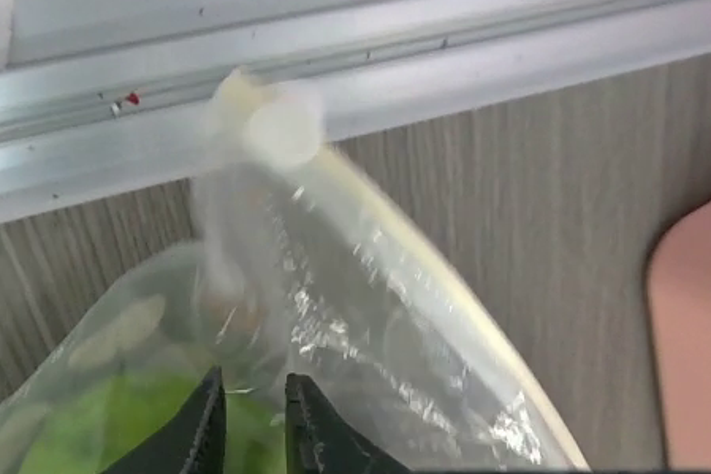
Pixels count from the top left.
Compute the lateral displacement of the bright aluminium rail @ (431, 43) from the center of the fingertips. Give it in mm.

53 mm right

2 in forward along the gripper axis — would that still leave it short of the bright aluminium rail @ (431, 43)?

yes

